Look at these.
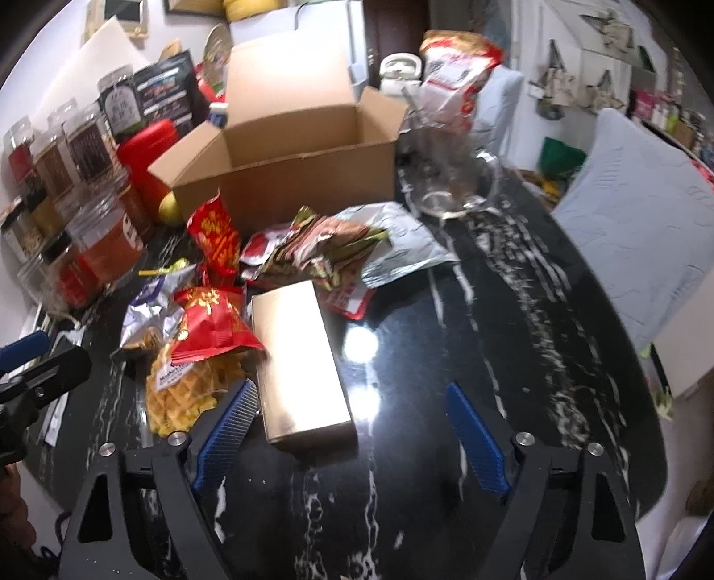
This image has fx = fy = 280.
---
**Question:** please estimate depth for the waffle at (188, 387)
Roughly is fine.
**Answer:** 141 millimetres, roughly.

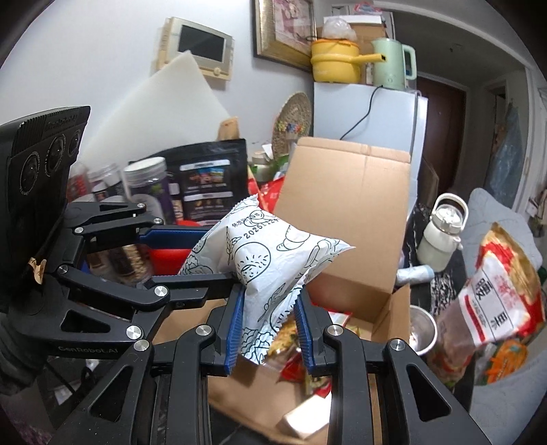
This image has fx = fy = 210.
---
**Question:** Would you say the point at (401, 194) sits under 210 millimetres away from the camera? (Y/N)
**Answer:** N.

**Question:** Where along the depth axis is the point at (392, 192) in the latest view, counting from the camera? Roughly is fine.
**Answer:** It's 307 millimetres away.

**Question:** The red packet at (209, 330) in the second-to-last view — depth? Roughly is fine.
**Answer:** It's about 136 millimetres away.

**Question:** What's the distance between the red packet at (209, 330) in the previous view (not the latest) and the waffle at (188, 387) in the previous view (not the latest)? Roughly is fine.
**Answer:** Best guess: 42 millimetres.

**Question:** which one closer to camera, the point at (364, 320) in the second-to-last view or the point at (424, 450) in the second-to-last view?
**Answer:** The point at (424, 450) in the second-to-last view sits closer.

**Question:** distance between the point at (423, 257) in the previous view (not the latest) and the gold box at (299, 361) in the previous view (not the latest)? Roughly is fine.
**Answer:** That's roughly 129 millimetres.

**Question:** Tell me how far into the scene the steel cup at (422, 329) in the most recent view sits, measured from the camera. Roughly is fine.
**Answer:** Close to 264 millimetres.

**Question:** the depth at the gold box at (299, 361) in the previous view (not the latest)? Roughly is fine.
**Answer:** Estimated at 146 millimetres.

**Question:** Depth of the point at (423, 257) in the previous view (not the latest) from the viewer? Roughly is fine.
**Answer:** 213 millimetres, roughly.

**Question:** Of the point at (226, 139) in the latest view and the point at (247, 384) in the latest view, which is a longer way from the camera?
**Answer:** The point at (226, 139) in the latest view, by depth.

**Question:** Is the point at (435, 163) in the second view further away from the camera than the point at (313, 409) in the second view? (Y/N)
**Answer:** Y.

